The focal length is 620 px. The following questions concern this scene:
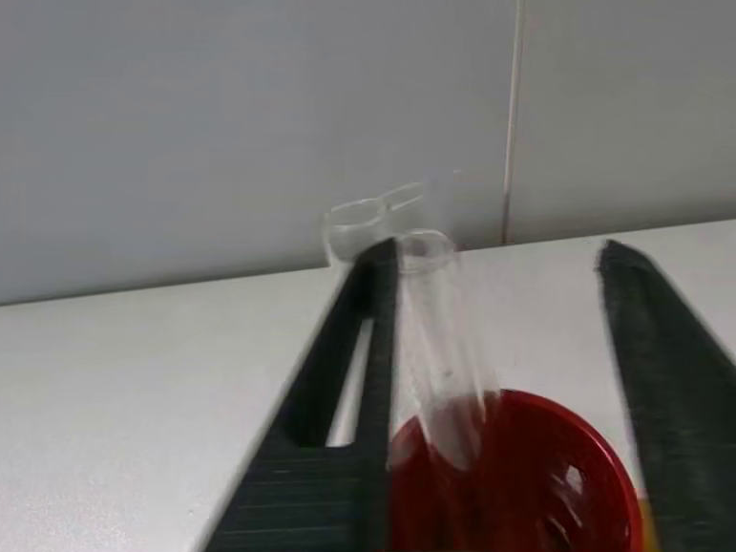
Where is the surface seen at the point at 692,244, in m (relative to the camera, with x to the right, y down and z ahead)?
(0.188, -0.018, 0.335)

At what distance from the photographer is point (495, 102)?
0.944 feet

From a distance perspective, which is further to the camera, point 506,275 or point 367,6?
point 506,275

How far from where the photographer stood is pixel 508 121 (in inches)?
11.69

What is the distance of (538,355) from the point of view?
0.304m

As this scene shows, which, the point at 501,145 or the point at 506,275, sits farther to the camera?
the point at 506,275

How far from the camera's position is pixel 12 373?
343mm

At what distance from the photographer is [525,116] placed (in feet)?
0.965

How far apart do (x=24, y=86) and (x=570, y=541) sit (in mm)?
278

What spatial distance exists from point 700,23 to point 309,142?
18.7 cm

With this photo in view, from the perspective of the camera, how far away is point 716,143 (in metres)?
0.309

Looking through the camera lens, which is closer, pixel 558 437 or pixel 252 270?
pixel 558 437

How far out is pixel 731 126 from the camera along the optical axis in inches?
11.81

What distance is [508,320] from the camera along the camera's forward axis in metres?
0.320

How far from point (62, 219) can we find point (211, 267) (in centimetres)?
7.6

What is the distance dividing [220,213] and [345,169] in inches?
2.78

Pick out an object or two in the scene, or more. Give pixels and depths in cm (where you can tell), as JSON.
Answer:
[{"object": "emptied test tube", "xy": [440, 339]}, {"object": "red cup", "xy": [531, 501], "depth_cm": 21.1}]

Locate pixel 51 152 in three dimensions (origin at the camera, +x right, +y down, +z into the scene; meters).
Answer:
(-0.142, -0.056, 0.299)
